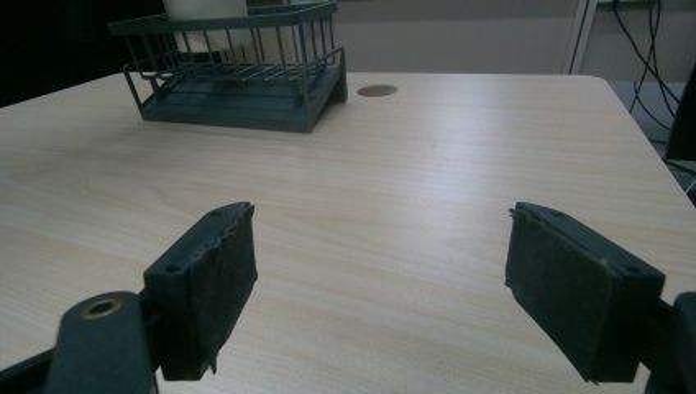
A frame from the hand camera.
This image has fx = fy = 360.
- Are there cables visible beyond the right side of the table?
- Yes, some dark cables hang beyond the table's right side.
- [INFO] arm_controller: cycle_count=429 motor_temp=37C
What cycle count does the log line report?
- 429
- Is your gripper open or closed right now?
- It is open.
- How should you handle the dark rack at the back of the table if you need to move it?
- Grip it firmly by its frame and move it slowly, keeping it level so that what it holds doesn't tip out.
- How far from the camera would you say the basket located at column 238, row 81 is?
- approx. 40.7 cm
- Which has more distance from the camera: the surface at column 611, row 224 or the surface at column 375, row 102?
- the surface at column 375, row 102
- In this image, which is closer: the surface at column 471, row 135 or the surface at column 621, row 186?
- the surface at column 621, row 186
